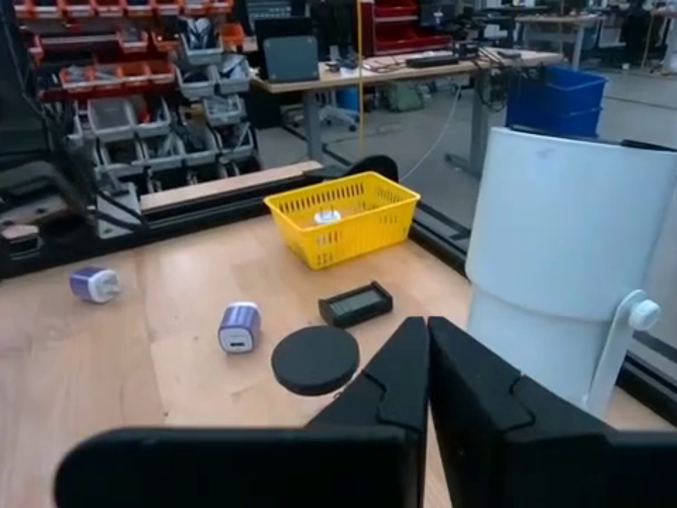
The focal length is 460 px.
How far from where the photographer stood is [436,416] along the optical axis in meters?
0.09

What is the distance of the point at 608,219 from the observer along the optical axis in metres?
0.22

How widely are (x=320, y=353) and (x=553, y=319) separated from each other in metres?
0.13

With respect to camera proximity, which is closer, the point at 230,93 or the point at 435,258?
the point at 435,258

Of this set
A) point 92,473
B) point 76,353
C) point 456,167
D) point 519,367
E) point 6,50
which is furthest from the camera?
point 456,167

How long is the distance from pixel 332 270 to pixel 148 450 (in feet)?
1.55

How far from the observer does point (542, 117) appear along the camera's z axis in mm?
2748

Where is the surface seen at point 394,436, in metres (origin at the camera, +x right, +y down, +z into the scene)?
(0.004, 0.014, 0.035)

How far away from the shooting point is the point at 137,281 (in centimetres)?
52.3

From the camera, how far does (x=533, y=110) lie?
2.78 metres

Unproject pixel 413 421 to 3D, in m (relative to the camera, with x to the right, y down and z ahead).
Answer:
(0.010, 0.022, 0.059)

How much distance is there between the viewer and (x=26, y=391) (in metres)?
0.39

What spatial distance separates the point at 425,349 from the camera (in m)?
0.08

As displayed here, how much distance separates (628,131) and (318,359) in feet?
11.91

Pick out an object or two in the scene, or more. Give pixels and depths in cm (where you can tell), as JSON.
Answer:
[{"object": "black disc", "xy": [315, 359], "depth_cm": 24.3}, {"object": "white cylinder", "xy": [569, 282], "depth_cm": 23.3}, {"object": "yellow tray", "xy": [337, 213]}]

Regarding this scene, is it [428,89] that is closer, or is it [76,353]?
[76,353]

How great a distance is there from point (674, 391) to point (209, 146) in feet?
6.84

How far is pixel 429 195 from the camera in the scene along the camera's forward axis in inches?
100.38
